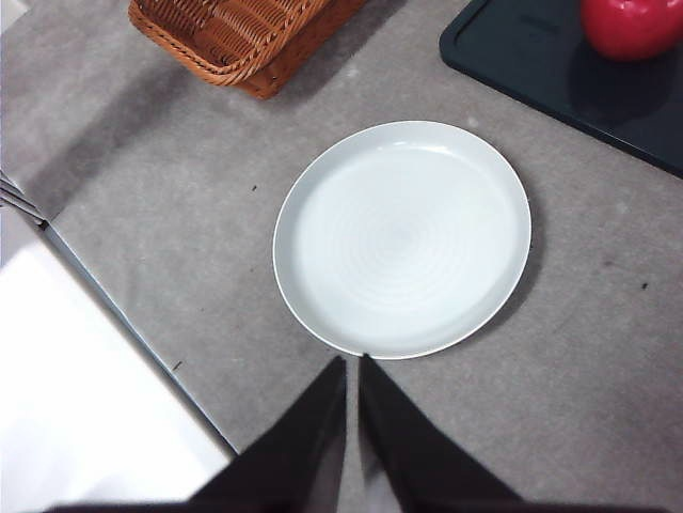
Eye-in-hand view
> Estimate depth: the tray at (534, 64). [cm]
37.9
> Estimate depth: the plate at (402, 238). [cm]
35.5
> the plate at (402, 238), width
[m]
0.184
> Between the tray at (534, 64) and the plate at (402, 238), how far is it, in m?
0.174
